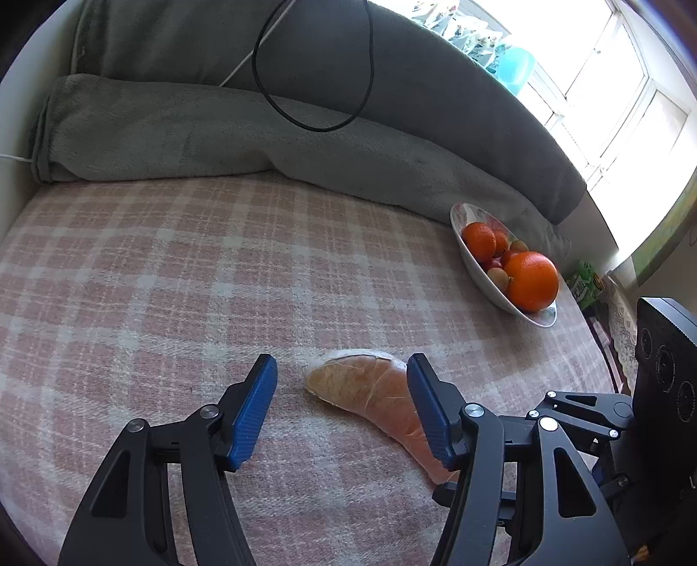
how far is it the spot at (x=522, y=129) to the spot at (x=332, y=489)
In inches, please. My estimate is 17.0 inches.
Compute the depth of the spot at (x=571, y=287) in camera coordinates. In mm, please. Estimated at 632 millimeters.
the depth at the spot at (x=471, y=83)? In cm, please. It's 20.9 centimeters away.
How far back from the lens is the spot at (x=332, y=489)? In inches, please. Its depth is about 4.0 inches.
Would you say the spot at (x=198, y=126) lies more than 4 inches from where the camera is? Yes
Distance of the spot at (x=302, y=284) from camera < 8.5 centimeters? No
